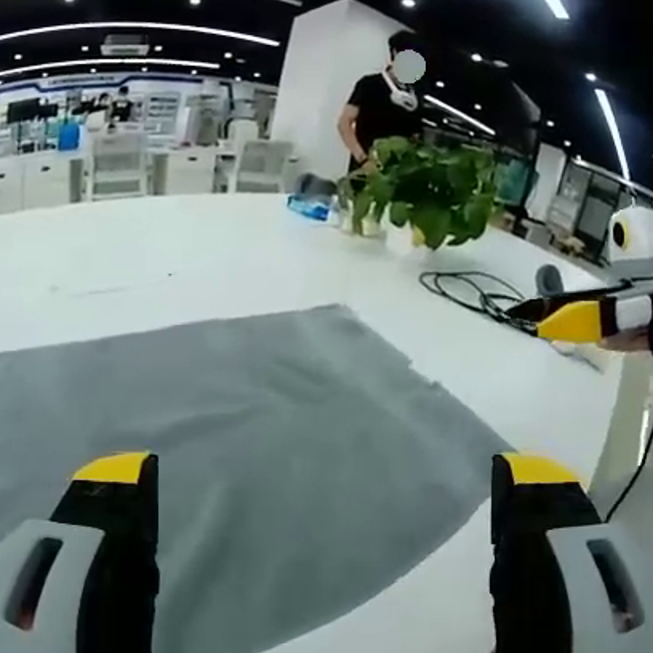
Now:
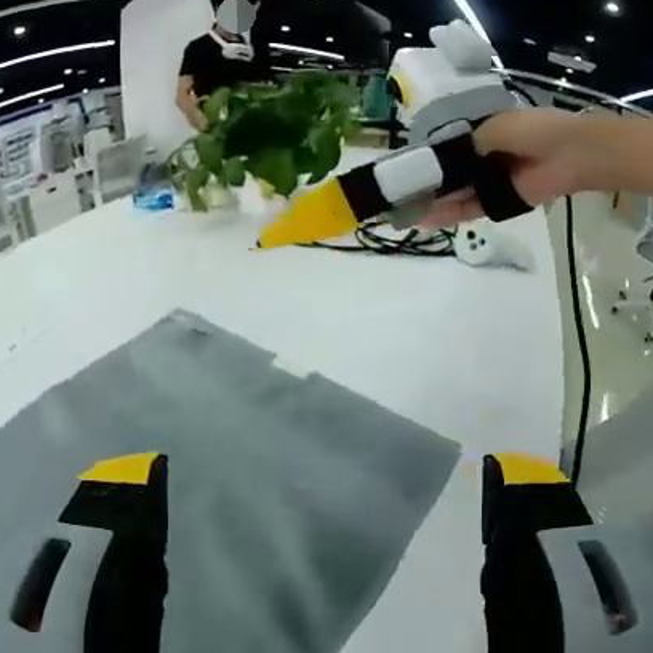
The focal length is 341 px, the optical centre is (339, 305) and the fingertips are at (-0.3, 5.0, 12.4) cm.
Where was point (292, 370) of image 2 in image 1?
[423, 375]
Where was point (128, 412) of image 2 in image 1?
[289, 360]
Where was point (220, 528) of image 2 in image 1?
[354, 461]
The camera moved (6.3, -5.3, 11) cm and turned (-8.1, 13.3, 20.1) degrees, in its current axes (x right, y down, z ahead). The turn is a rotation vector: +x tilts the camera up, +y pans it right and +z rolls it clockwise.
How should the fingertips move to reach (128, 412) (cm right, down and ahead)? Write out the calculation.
Match in image 1: (289, 360)
Lens distortion: too large to triangulate
Estimated depth ≈ 25.0 cm
Right of the camera ≈ -18.8 cm
Down from the camera ≈ 9.5 cm
Offset = (right, down, depth) − fingertips = (-18.8, 9.5, 25.0) − (-0.3, 5.0, 12.4) = (-18.5, 4.5, 12.6) cm
Between the fingers? no
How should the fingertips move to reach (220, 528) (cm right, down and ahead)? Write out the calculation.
Match in image 1: (354, 461)
Lens distortion: too large to triangulate
Estimated depth ≈ 17.7 cm
Right of the camera ≈ -7.8 cm
Down from the camera ≈ 14.6 cm
Offset = (right, down, depth) − fingertips = (-7.8, 14.6, 17.7) − (-0.3, 5.0, 12.4) = (-7.5, 9.6, 5.3) cm
Between the fingers? no
